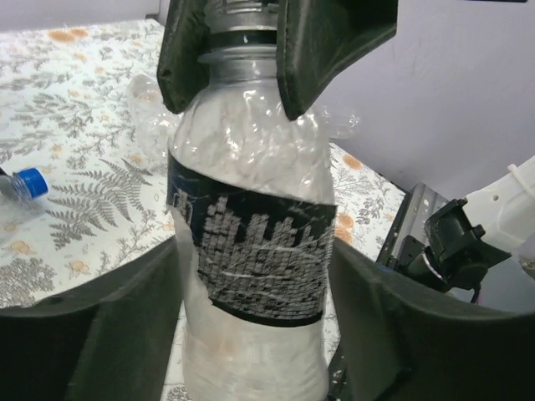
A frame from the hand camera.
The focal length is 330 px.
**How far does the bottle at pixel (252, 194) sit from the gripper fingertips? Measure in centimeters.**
around 6.8 centimeters

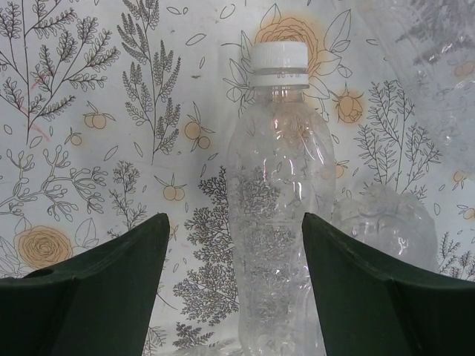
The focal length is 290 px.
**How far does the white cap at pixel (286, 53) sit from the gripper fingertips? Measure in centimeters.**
around 8.5 centimeters

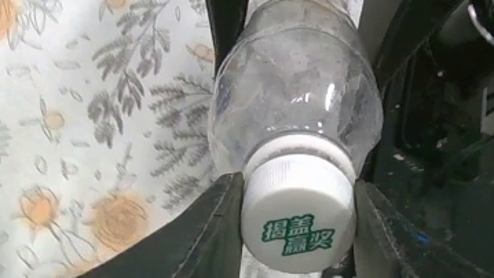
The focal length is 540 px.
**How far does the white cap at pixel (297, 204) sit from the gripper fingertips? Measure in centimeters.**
around 2.0 centimeters

